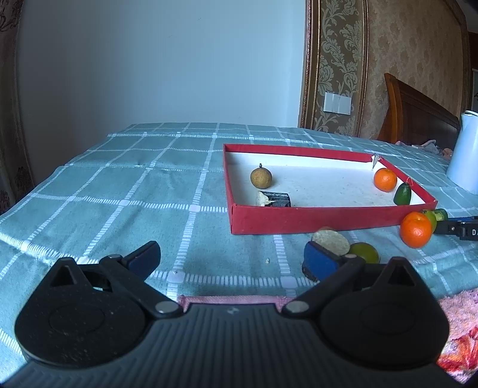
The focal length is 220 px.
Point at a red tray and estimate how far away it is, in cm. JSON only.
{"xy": [329, 186], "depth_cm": 31.9}
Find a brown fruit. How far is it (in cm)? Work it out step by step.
Location: (261, 177)
Edge pixels: (253, 170), (269, 186)
Size in pixels = √((269 − 253)² + (186 − 170)²) = 23 px
True size ≈ 3.1 cm
Depth = focal length × true size ÷ size in pixels = 220 × 3.1 ÷ 23 = 29.7 cm
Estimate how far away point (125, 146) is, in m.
0.45
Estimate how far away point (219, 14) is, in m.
0.68
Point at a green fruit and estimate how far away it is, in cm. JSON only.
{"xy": [362, 249], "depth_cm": 15.5}
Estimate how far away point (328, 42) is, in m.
0.76
